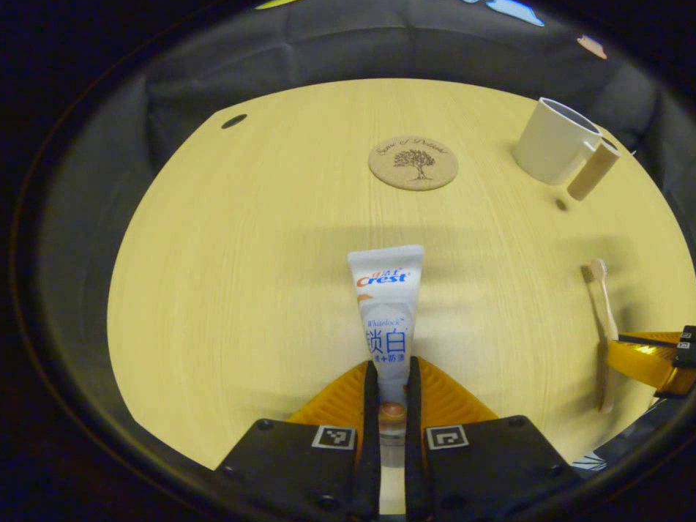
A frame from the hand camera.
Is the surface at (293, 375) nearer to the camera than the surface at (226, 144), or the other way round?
the surface at (293, 375)
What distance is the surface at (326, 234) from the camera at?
204 millimeters
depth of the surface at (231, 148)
309 millimeters
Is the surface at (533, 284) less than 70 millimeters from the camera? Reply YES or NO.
NO
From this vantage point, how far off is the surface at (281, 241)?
209 millimeters
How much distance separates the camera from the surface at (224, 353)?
172 millimeters
